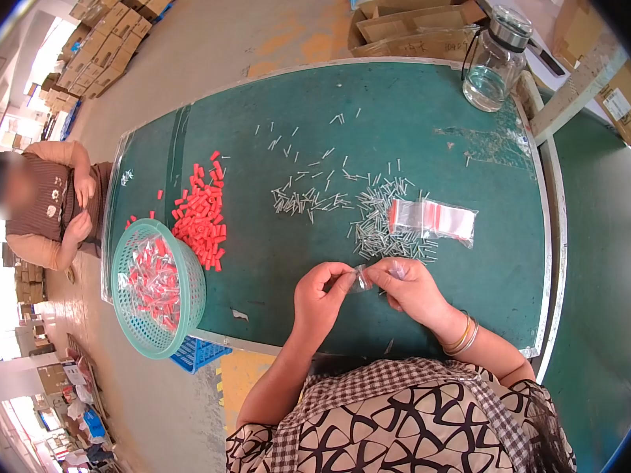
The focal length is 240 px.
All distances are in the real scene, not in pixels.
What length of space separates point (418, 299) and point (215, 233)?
1.201 ft

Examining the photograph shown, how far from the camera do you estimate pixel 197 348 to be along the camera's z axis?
947 millimetres

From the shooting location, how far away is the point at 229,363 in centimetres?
126.8

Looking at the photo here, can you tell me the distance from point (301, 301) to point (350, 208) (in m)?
0.168

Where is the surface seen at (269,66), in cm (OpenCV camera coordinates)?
(-32.3, -123.6, 141.2)

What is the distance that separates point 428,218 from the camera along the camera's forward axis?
335mm

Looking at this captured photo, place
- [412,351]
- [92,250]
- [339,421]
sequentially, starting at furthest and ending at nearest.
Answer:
[92,250] → [412,351] → [339,421]

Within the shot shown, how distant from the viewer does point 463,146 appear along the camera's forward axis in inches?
13.46

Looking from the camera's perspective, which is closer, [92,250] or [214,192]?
[214,192]

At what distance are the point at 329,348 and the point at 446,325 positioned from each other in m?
0.195

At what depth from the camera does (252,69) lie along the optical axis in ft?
4.780

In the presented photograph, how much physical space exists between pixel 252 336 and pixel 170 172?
430 mm

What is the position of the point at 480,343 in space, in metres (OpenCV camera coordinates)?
(0.229, 0.144, 0.253)

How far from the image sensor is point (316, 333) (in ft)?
0.968

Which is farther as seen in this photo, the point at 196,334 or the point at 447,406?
the point at 196,334

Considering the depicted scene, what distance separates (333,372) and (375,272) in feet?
0.580

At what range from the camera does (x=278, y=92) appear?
44.8cm

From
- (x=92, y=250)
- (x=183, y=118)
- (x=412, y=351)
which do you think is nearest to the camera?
(x=412, y=351)

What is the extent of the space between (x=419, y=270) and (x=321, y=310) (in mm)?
133

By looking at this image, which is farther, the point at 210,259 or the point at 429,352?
the point at 210,259

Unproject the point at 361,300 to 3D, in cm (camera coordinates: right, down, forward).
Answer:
(7.2, 9.9, 36.2)

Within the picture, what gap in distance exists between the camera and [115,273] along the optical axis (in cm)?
40.2

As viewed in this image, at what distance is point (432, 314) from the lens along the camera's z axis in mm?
262
